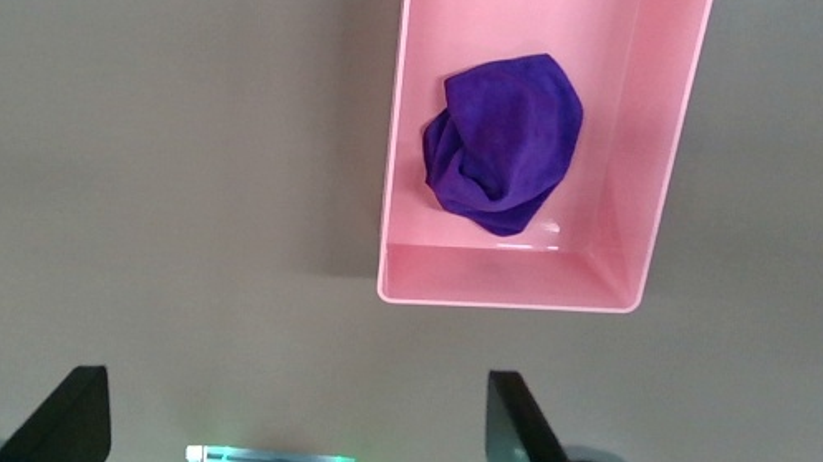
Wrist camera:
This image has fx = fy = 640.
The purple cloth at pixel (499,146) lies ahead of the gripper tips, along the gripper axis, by 0.415 metres.
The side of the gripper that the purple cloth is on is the right.
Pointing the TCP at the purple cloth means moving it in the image up.
